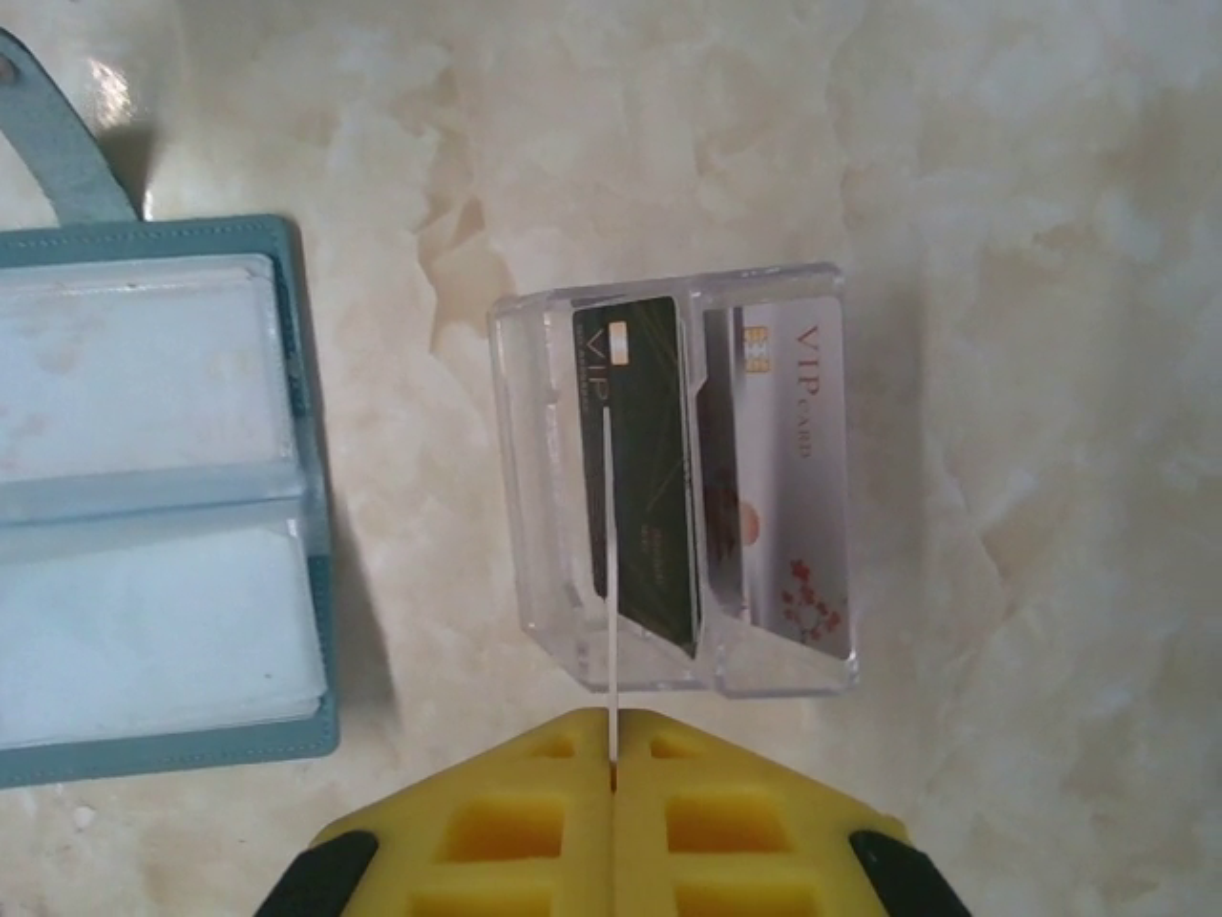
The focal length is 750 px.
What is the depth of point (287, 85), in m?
0.209
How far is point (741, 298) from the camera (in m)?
0.187
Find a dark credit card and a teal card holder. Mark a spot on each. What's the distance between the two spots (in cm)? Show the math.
Dark credit card: pixel (625, 342), depth: about 19.3 cm
Teal card holder: pixel (167, 530), depth: about 21.5 cm
Gap in the image plane: about 14.1 cm
Depth gap = 21.5 - 19.3 = 2.2 cm
Total distance = sqrt(gap in the image plane^2 + depth gap^2) = sqrt(14.1^2 + 2.2^2) = 14.3 cm
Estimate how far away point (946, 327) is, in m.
0.233
